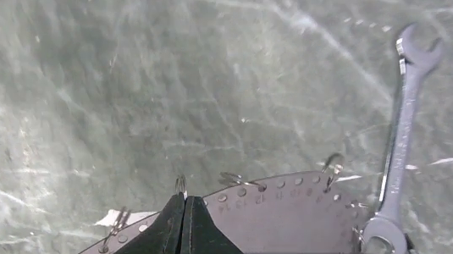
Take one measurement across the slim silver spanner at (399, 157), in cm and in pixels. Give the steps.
Actual size ≈ 13.7 cm
Opposite edges: (384, 240), (419, 49)
Size in pixels = √((419 − 384)² + (240 − 49)²) = 194 px
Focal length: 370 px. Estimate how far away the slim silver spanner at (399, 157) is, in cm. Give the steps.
Depth = focal length × actual size / size in pixels = 370 × 13.7 / 194 = 26.1 cm
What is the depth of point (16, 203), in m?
0.221
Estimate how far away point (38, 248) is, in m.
0.218
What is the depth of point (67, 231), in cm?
22.1
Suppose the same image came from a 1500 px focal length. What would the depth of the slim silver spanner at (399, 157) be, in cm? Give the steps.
Depth = focal length × actual size / size in pixels = 1500 × 13.7 / 194 = 105.9 cm
